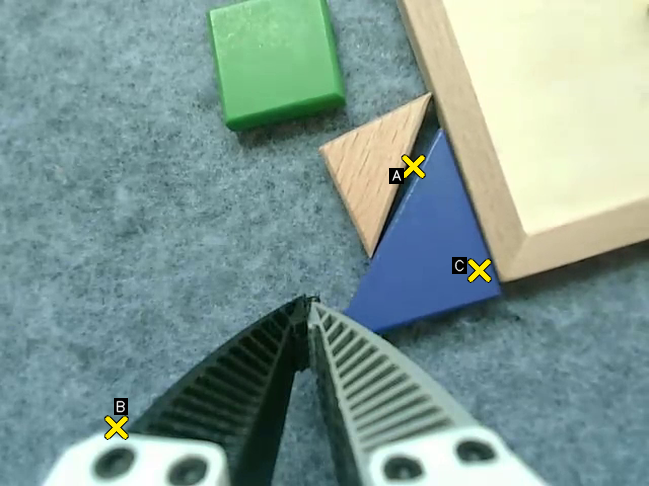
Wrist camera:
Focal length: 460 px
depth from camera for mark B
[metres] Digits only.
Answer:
0.136
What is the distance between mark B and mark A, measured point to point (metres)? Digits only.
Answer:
0.116
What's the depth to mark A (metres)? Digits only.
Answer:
0.131
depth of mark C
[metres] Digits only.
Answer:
0.119
